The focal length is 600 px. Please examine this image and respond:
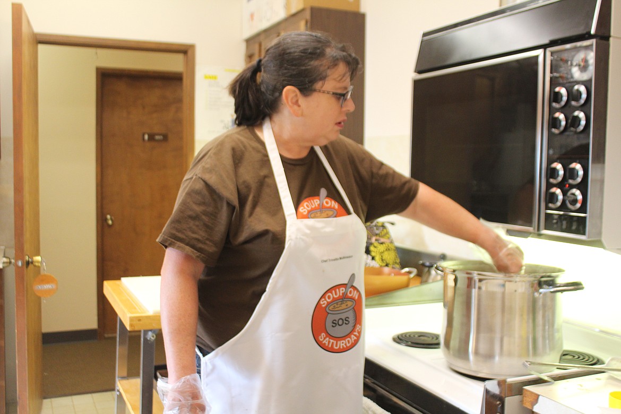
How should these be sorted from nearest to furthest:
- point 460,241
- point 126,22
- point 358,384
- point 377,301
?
point 358,384
point 377,301
point 460,241
point 126,22

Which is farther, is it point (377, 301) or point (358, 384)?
point (377, 301)

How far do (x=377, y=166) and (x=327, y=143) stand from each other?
207 mm

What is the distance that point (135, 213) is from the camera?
471 cm

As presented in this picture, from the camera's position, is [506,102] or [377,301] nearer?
[506,102]

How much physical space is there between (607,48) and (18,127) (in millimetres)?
2156

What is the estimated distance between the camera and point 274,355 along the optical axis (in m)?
1.28

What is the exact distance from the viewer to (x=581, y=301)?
5.15 feet

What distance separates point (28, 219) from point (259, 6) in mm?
1761

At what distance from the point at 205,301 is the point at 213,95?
2572 millimetres

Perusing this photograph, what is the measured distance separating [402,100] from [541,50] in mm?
1381

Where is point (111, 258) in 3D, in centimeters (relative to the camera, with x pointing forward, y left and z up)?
(465, 155, -40)

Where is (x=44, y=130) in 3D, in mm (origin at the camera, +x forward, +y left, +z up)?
(4359, 1939, 560)

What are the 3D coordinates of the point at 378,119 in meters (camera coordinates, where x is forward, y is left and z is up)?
(2.84, -0.32, 0.42)

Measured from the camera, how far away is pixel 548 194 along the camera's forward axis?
1.29 metres

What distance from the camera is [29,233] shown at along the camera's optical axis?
261cm

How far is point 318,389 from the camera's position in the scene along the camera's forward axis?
134 centimetres

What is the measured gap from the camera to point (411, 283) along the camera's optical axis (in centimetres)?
237

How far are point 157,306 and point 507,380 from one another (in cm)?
104

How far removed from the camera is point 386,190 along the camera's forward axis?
4.97ft

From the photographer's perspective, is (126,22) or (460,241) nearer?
(460,241)

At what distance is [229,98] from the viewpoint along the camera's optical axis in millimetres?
3756

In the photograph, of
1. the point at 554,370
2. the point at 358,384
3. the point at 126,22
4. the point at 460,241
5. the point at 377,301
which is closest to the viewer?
the point at 554,370
